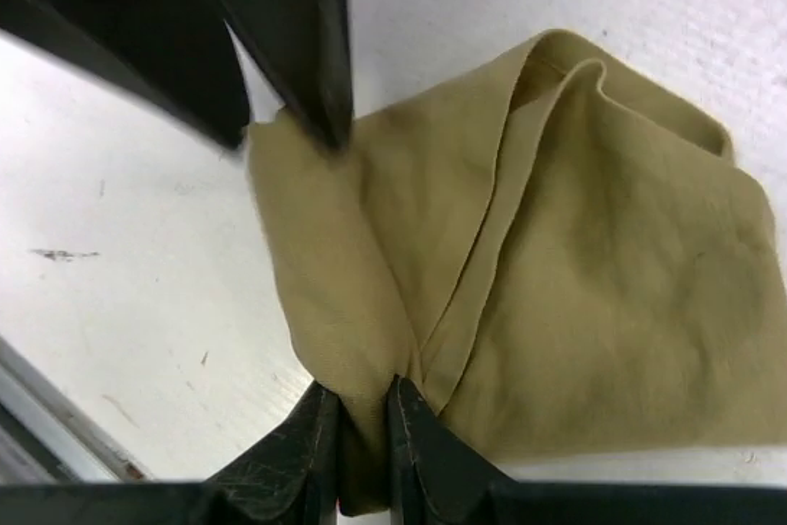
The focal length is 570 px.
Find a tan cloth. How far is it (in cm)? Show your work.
Location: (535, 240)
Edge pixels: (285, 313), (772, 219)
Size in the image = sqrt((772 - 285)^2 + (313 - 219)^2) = 496 px
Actual size: about 11.7 cm
Depth = focal length * actual size / size in the image = 570 * 11.7 / 496 = 13.4 cm
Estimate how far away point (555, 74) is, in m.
0.15
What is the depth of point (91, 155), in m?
0.20
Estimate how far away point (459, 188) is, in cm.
15.2
